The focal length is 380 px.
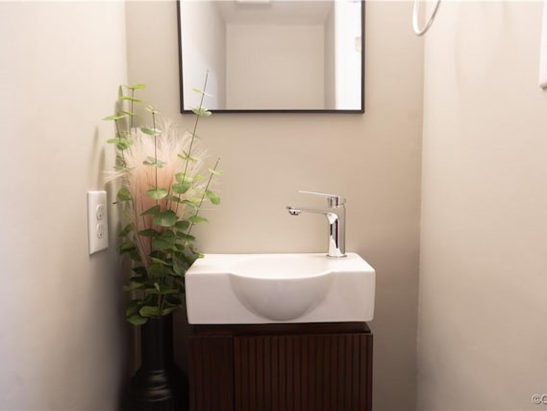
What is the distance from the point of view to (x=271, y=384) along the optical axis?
3.43 feet

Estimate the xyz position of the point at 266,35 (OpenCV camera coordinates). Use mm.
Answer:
(-23, -589, 1324)

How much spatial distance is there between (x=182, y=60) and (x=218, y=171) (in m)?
0.42

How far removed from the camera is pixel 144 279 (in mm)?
1209

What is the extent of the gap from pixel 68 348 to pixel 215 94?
0.87 meters

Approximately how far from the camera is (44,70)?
0.82 m

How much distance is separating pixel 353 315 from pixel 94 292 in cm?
71

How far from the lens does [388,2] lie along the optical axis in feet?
4.29

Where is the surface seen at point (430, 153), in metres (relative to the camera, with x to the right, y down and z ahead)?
(0.52, -0.17, 1.26)

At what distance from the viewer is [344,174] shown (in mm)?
1334

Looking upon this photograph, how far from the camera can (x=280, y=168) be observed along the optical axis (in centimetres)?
133

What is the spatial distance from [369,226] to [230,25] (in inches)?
33.7

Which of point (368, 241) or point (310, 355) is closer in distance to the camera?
point (310, 355)

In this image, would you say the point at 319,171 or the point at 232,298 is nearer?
the point at 232,298

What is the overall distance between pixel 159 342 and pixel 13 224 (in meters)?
0.61

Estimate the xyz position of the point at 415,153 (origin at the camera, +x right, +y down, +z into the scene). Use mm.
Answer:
(502, -183, 1332)

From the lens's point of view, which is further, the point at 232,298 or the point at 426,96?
the point at 426,96

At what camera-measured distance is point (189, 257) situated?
122 centimetres

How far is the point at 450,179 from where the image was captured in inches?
43.6

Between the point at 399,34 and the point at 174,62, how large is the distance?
2.57ft

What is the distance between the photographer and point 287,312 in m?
1.01
